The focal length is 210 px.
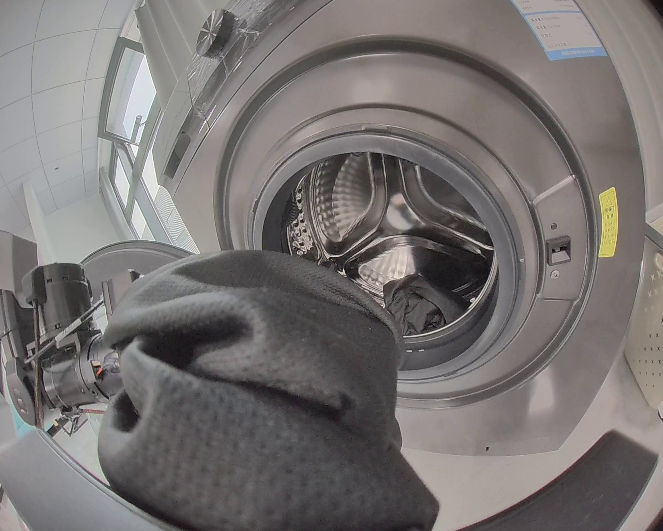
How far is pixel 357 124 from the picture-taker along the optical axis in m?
0.149

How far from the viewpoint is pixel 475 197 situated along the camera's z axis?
0.443 ft

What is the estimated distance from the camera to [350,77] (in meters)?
0.131

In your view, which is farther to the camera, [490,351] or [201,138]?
[201,138]

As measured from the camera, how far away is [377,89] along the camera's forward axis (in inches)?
5.10

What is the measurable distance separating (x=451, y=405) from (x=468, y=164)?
310 millimetres

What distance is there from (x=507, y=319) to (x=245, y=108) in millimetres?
333

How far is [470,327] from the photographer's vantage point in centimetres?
24.0

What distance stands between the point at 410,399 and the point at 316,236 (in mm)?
467

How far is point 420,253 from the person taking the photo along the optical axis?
1.550ft

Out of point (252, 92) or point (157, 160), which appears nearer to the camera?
point (252, 92)

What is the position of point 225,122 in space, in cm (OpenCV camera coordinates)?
(-11.7, -16.2, 19.1)

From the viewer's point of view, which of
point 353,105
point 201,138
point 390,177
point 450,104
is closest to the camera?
point 450,104

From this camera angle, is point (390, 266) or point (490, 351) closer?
point (490, 351)

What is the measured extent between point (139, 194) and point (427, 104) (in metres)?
3.176

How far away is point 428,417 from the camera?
0.282 metres

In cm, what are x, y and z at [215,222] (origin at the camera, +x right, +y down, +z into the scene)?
(-17.7, -6.7, 28.9)

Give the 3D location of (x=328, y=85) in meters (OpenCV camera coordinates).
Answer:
(0.000, -0.149, 0.140)

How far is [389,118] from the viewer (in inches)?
5.45

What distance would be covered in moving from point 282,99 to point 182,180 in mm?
231

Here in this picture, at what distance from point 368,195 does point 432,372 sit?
14.84 inches

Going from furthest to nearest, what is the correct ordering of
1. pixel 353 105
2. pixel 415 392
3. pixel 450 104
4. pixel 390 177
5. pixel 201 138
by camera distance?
pixel 390 177
pixel 415 392
pixel 201 138
pixel 353 105
pixel 450 104

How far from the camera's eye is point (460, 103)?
110 mm
